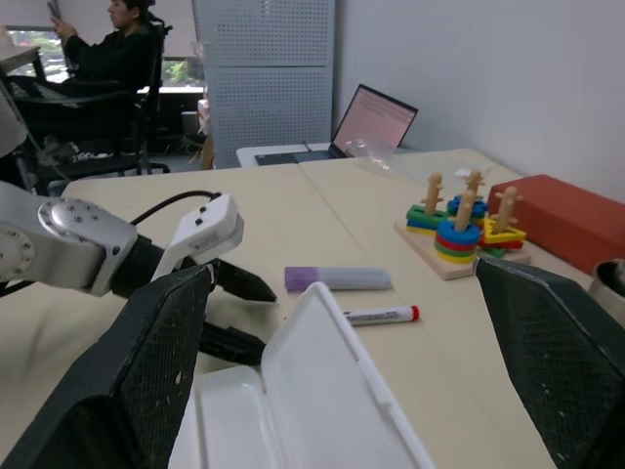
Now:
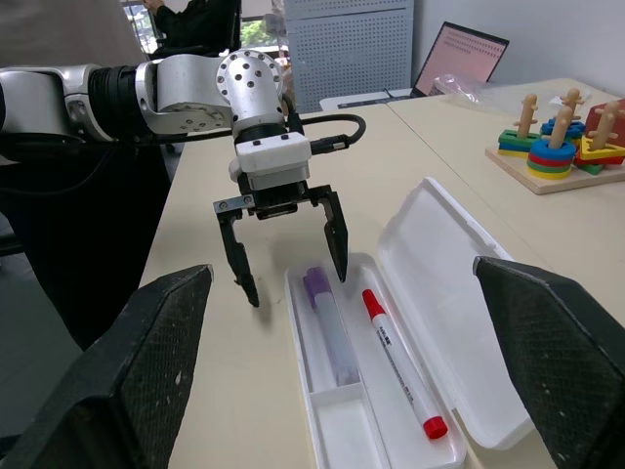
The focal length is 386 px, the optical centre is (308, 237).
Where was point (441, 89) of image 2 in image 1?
[353, 153]
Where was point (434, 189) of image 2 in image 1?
[325, 301]
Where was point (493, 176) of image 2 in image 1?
[401, 256]
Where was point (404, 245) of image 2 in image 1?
[292, 365]
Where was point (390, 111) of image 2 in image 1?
[301, 174]
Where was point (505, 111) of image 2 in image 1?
[414, 181]
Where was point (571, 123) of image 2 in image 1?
[475, 203]
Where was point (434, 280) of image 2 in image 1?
[321, 426]
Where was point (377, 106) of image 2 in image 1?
[289, 168]
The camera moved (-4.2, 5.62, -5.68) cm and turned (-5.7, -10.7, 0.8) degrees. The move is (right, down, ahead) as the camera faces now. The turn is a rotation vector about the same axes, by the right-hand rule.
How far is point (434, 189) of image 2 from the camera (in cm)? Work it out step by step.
Same point in image 1: (325, 301)
Lens distortion: small
Without the rotation = (325, 301) rotated by (5.7, 10.7, -0.8) degrees = (399, 262)
Parallax in y = 262 - 189 = 73 px
Pixels from centre = 262 - 237 = 25 px
Depth = (focal length * move down - pixels from centre * move ahead) / parallax = (386 * 5.62 - 25 * (-5.68)) / 73 = (2169.32 - (-142)) / 73 = 2311.32 / 73 = 31.7 cm
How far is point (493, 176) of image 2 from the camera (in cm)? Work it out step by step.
Same point in image 1: (401, 256)
Lens distortion: small
Without the rotation = (401, 256) rotated by (5.7, 10.7, -0.8) degrees = (482, 216)
Parallax in y = 216 - 176 = 40 px
Pixels from centre = 216 - 237 = -21 px
Depth = (focal length * move down - pixels from centre * move ahead) / parallax = (386 * 5.62 - (-21) * (-5.68)) / 40 = (2169.32 - 119.28) / 40 = 2050.04 / 40 = 51.3 cm
